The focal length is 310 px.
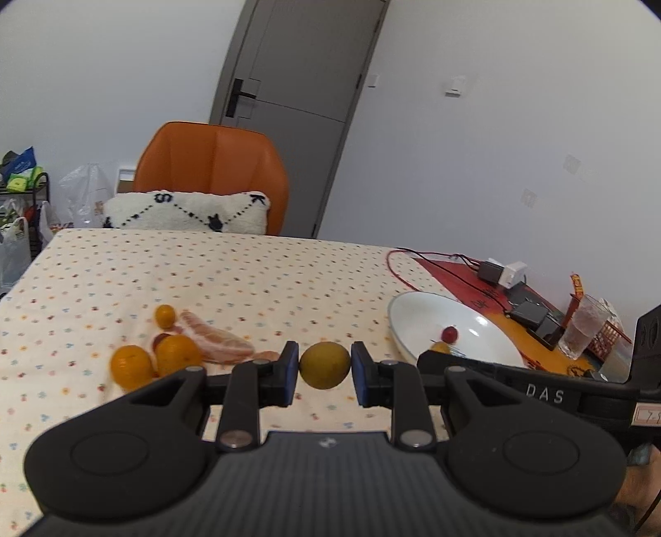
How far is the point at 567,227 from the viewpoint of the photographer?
2.376 feet

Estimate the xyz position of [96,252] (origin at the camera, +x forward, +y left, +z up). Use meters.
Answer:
(0.353, 0.334, 0.035)

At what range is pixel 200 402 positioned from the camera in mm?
82

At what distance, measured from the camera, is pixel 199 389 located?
0.085m

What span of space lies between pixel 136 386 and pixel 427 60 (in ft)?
5.527

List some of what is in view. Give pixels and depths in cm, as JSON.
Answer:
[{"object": "yellow-green round fruit", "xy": [325, 364], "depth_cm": 13.5}, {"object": "white cushion", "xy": [186, 211], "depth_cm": 72.9}, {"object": "dotted tablecloth", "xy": [256, 273], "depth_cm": 43.7}]

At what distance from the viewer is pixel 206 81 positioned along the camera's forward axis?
1.377m

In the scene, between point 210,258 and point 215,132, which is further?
point 215,132

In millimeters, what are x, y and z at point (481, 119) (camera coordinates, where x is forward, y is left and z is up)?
(992, -612, 622)

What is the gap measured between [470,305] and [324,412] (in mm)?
418

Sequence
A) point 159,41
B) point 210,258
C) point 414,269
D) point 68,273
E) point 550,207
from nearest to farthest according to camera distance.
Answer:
point 68,273 → point 210,258 → point 414,269 → point 550,207 → point 159,41

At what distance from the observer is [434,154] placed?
1.229 metres

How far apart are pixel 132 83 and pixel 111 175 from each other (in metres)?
0.557

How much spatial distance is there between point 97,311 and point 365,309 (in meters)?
0.344

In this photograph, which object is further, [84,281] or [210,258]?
[210,258]

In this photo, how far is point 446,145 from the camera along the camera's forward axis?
1.166 meters

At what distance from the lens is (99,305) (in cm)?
27.1

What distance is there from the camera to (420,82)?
1.276m
